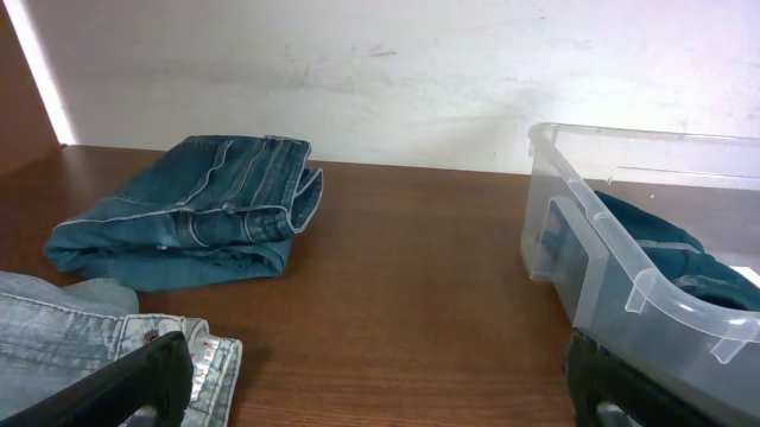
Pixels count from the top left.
If the end effector travels 300 millimeters straight along where it's pointed, does it stop short of the dark garment @ (x=705, y=278)? Yes or no?
No
Align with the dark garment @ (x=705, y=278): left or right?
right
How far do I need to slide sideways to line up with the blue garment @ (x=196, y=225)? (Unit: millimetres) Number only. Use signs: + is right.
-167
